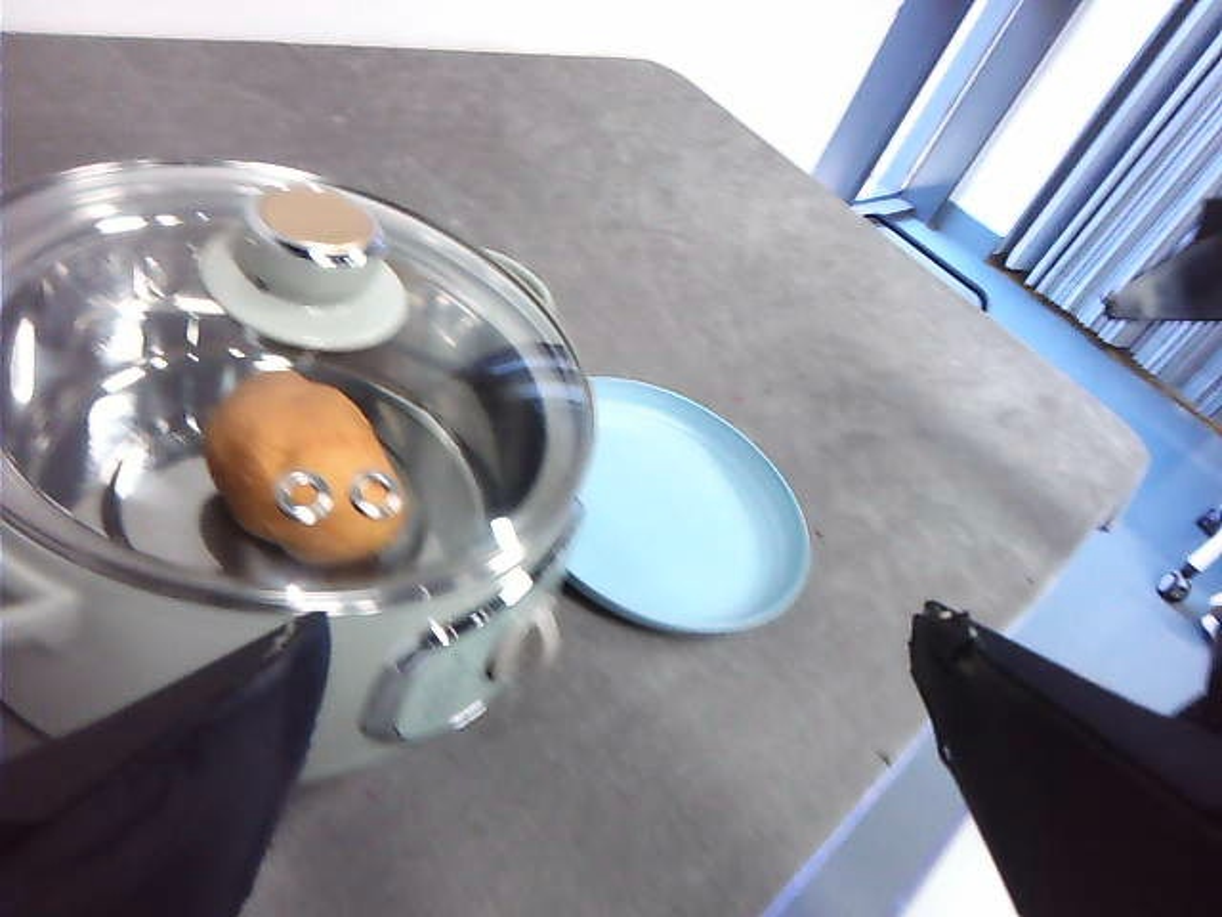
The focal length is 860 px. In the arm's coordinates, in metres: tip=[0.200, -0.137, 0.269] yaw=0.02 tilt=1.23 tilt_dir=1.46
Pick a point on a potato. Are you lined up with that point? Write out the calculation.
Potato: pixel (281, 425)
Spot straight below the gripper: below the image
Error right in the image ~ -0.094 m
Error up in the image ~ 0.200 m
Image right, in the arm's axes = (cos(yaw), sin(yaw)) = (cos(0.02), sin(0.02)) = (1.000, 0.020)
Image up, in the arm's axes = (-sin(yaw), cos(yaw)) = (-0.020, 1.000)
Move = error right * image right + error up * image up = -0.094 * (1.000, 0.020) + 0.200 * (-0.020, 1.000) = (-0.098, 0.198) m
New position = tip + move = (0.200, -0.137) + (-0.098, 0.198) = (0.102, 0.061) m
Length of the move = sqrt((-0.098)**2 + 0.198**2) = 0.221 m
Lined up (within 0.02 m)? 0.221 >= 0.02, so no
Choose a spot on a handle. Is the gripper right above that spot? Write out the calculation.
Handle: pixel (41, 612)
Spot straight below the gripper: below the image
Error right in the image ~ -0.127 m
Error up in the image ~ 0.078 m
Image right, in the arm's axes = (cos(yaw), sin(yaw)) = (cos(0.02), sin(0.02)) = (1.000, 0.020)
Image up, in the arm's axes = (-sin(yaw), cos(yaw)) = (-0.020, 1.000)
Move = error right * image right + error up * image up = -0.127 * (1.000, 0.020) + 0.078 * (-0.020, 1.000) = (-0.129, 0.075) m
New position = tip + move = (0.200, -0.137) + (-0.129, 0.075) = (0.071, -0.062) m
Length of the move = sqrt((-0.129)**2 + 0.075**2) = 0.149 m
Lined up (within 0.02 m)? 0.149 >= 0.02, so no
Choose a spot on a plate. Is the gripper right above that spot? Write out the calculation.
Plate: pixel (694, 543)
Spot straight below the gripper: below the image
Error right in the image ~ 0.139 m
Error up in the image ~ 0.289 m
Image right, in the arm's axes = (cos(yaw), sin(yaw)) = (cos(0.02), sin(0.02)) = (1.000, 0.020)
Image up, in the arm's axes = (-sin(yaw), cos(yaw)) = (-0.020, 1.000)
Move = error right * image right + error up * image up = 0.139 * (1.000, 0.020) + 0.289 * (-0.020, 1.000) = (0.133, 0.292) m
New position = tip + move = (0.200, -0.137) + (0.133, 0.292) = (0.333, 0.155) m
Length of the move = sqrt(0.133**2 + 0.292**2) = 0.321 m
Lined up (within 0.02 m)? 0.321 >= 0.02, so no
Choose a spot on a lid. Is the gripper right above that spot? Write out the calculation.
Lid: pixel (163, 281)
Spot straight below the gripper: below the image
Error right in the image ~ -0.159 m
Error up in the image ~ 0.251 m
Image right, in the arm's axes = (cos(yaw), sin(yaw)) = (cos(0.02), sin(0.02)) = (1.000, 0.020)
Image up, in the arm's axes = (-sin(yaw), cos(yaw)) = (-0.020, 1.000)
Move = error right * image right + error up * image up = -0.159 * (1.000, 0.020) + 0.251 * (-0.020, 1.000) = (-0.164, 0.248) m
New position = tip + move = (0.200, -0.137) + (-0.164, 0.248) = (0.036, 0.111) m
Length of the move = sqrt((-0.164)**2 + 0.248**2) = 0.297 m
Lined up (within 0.02 m)? 0.297 >= 0.02, so no
